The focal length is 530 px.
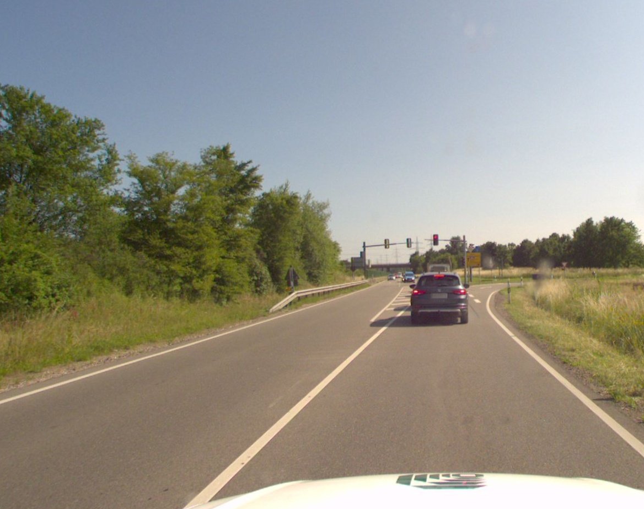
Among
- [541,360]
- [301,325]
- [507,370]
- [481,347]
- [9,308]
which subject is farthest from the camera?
[301,325]

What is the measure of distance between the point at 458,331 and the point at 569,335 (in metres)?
2.94

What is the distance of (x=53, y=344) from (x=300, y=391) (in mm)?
6721

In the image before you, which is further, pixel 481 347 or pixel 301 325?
pixel 301 325

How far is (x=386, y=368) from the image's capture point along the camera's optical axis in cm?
867

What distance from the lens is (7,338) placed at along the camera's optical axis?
11256mm

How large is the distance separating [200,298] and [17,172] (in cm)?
748

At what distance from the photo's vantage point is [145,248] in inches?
893

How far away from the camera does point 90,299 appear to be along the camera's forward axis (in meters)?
17.1

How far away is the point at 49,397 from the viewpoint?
25.5 feet

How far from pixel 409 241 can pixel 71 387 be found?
71.5 meters

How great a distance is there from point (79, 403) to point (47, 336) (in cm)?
500

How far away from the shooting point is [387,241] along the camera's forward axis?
78432 millimetres

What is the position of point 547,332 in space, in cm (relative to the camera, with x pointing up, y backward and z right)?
(-190, -1228, 558)

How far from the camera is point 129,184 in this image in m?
24.6

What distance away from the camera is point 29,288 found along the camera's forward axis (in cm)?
1331

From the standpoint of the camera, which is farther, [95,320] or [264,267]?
[264,267]

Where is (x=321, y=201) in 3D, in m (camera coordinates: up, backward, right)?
(4.67, -49.33, 0.40)

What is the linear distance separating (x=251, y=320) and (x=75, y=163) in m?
8.84

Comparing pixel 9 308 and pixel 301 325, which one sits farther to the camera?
pixel 301 325

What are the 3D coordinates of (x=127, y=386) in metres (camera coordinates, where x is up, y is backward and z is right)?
(-1.84, -8.16, -2.59)

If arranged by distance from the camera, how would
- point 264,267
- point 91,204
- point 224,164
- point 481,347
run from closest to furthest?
point 481,347
point 91,204
point 224,164
point 264,267

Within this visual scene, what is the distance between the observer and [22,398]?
7.77 metres
